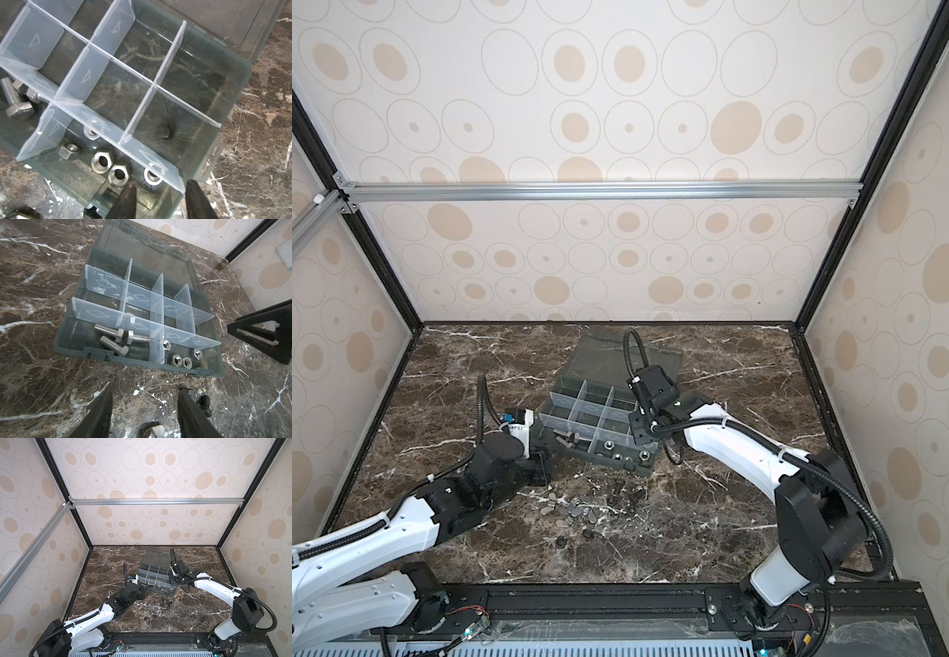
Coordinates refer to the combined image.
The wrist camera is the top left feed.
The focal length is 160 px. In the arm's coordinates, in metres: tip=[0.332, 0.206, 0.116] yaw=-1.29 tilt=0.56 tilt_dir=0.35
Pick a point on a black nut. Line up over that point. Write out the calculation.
Black nut: pixel (165, 132)
Spot straight below the gripper: (163, 151)
Error right in the picture ≈ 0.003 m
Error up in the picture ≈ 0.022 m
Picture right, in the arm's axes = (cos(yaw), sin(yaw)) = (cos(-1.29), sin(-1.29)) = (0.277, -0.961)
Picture up, in the arm's axes = (-sin(yaw), cos(yaw)) = (0.961, 0.277)
Move = error right · picture right + error up · picture up = 0.003 · (0.277, -0.961) + 0.022 · (0.961, 0.277) = (0.022, 0.003) m
Target = tip + move = (0.332, 0.206) + (0.022, 0.003) = (0.354, 0.209) m
Distance to move = √(0.022² + 0.003²) = 0.022 m
Lined up before the move (within 0.02 m)? 0.022 ≥ 0.02, so no
